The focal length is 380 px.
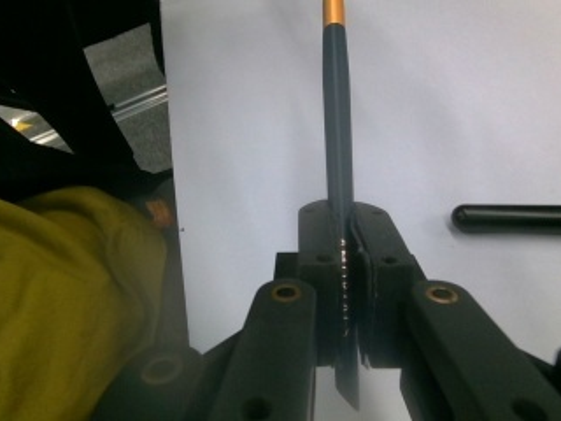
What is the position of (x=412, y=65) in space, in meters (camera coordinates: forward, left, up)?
(0.227, -0.081, 0.088)

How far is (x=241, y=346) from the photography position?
5.9 cm

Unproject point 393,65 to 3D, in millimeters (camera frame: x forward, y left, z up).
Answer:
(231, -70, 90)

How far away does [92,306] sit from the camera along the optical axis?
265 millimetres

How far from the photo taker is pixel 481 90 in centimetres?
20.4

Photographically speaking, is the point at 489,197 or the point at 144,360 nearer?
the point at 144,360

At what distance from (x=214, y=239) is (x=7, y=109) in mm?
1719

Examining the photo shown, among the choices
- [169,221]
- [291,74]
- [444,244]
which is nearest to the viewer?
[444,244]

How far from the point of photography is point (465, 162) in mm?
185

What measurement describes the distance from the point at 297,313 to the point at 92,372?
225 millimetres

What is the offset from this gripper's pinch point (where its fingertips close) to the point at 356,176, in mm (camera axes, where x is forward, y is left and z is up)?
(88, -24, 24)

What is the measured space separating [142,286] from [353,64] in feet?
0.71

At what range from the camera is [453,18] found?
23.7 cm

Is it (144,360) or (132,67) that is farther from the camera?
(132,67)

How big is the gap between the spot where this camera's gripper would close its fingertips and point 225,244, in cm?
10.0

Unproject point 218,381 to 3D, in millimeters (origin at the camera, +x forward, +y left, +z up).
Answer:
(59, 9, -26)

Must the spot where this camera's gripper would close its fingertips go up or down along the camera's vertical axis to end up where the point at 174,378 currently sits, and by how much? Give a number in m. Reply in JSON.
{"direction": "down", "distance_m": 0.018}

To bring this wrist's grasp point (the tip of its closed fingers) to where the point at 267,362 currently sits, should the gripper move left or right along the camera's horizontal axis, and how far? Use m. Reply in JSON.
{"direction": "left", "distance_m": 0.018}

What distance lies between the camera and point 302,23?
27.6cm

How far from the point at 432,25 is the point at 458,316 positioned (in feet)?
0.77

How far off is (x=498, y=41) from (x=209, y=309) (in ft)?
0.73

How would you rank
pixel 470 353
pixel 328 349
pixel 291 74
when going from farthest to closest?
pixel 291 74, pixel 328 349, pixel 470 353

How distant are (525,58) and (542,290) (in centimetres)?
13.6

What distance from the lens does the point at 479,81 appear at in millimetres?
207

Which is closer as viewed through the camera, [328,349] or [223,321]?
[328,349]

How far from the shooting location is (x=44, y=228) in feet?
1.01

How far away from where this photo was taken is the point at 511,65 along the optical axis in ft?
0.68
